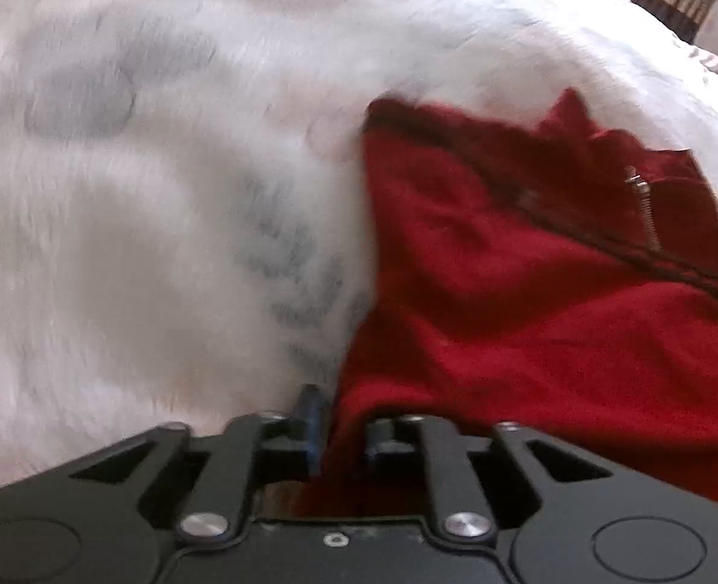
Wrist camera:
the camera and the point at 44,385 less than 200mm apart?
Yes.
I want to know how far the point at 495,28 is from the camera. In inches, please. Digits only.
12.1
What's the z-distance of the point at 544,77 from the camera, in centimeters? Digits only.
27.7
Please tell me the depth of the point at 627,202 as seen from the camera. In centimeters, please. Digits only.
20.8
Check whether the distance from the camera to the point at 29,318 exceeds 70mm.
Yes.
